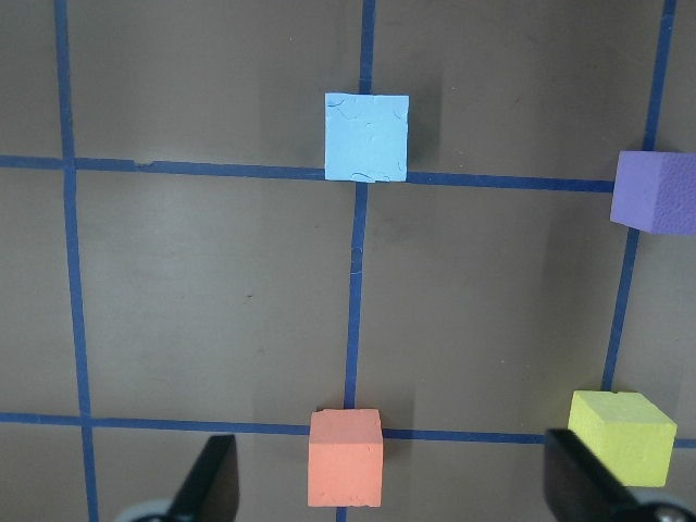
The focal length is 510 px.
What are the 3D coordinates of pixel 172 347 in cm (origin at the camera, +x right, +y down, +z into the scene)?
(-16.1, 7.8, 45.8)

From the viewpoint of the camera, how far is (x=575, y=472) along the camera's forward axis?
12.4 centimetres

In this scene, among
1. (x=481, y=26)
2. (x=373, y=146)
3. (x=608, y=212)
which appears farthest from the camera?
(x=608, y=212)

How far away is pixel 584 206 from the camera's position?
1.416 ft

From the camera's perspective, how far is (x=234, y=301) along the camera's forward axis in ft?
1.474

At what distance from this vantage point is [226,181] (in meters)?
0.426

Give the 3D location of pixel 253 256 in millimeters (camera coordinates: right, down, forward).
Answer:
(-84, -4, 440)

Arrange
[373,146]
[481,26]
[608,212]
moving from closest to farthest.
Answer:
[373,146] < [481,26] < [608,212]

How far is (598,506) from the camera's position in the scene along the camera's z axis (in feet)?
0.371

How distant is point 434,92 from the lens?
1.350 ft

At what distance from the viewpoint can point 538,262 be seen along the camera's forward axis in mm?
442

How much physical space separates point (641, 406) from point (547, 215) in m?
0.186

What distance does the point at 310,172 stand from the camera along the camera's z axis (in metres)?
0.425

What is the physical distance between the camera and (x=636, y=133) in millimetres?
418

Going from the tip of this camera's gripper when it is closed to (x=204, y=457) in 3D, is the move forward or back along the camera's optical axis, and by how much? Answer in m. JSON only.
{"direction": "back", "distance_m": 0.030}

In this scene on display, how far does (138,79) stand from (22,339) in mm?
256

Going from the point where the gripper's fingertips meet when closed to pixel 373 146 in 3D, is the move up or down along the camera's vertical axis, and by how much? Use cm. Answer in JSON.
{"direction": "up", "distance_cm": 14.0}

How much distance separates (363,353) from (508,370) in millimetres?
134

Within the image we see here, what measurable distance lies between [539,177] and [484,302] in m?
0.117

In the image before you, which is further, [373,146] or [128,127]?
[128,127]

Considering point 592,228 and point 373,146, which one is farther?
point 592,228

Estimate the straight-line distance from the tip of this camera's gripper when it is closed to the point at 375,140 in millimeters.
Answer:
248

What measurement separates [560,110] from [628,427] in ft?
0.869

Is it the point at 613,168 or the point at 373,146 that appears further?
the point at 613,168

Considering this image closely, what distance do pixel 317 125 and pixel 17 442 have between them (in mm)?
410

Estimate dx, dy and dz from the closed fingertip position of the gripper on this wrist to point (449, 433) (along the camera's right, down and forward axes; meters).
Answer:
(0.082, 0.105, 0.317)

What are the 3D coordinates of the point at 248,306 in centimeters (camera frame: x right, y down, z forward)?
(-9.1, 4.0, 45.0)
